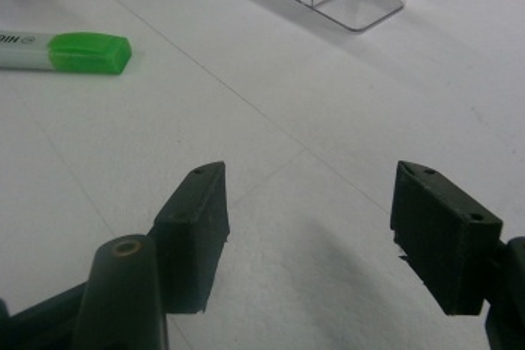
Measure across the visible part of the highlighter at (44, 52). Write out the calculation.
Real size ≈ 2.2 cm
Endpoints: (44, 69), (46, 33)
Size in pixels = √((46 - 44)² + (69 - 33)²) = 36 px
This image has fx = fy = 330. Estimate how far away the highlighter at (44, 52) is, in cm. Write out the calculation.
Distance from the camera = focal length · real size / size in pixels = 330 · 2.2 / 36 = 20.2 cm
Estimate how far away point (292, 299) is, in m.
0.125
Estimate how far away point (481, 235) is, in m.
0.067
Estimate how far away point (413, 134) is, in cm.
17.3
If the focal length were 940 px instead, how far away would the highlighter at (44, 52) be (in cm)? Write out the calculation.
Distance from the camera = focal length · real size / size in pixels = 940 · 2.2 / 36 = 57.4 cm
